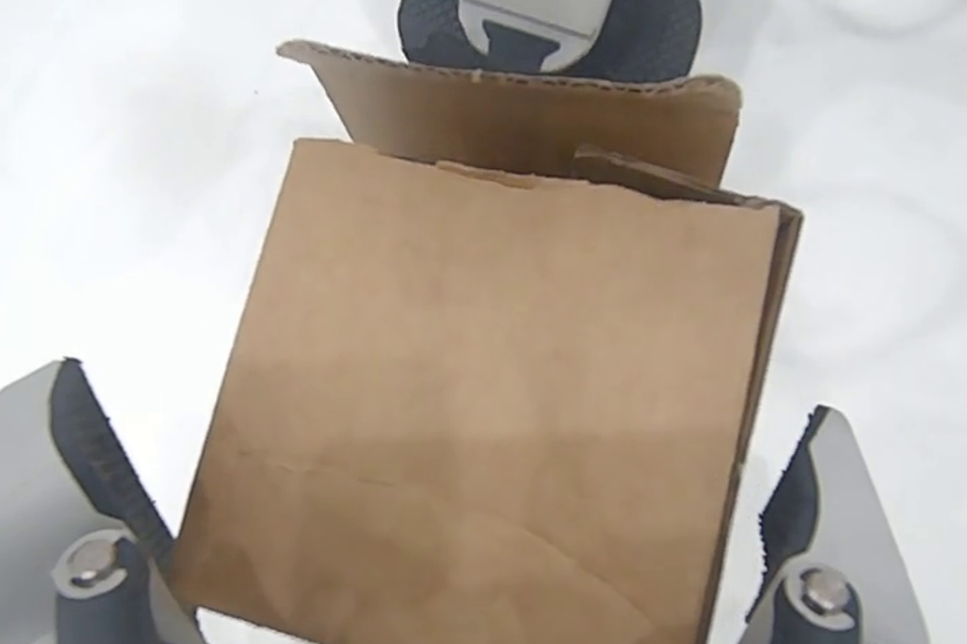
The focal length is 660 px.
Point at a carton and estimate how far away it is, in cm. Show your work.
Pixel: (472, 457)
Opposite edges: (242, 317), (749, 424)
Span in pixels = √((749 − 242)² + (424 − 317)²) = 518 px
Physical span ≈ 8.5 cm
Depth = focal length × physical span / span in pixels = 660 × 8.5 / 518 = 10.8 cm
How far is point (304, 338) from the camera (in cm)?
11.0
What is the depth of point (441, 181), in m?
0.116
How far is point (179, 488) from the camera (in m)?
0.189
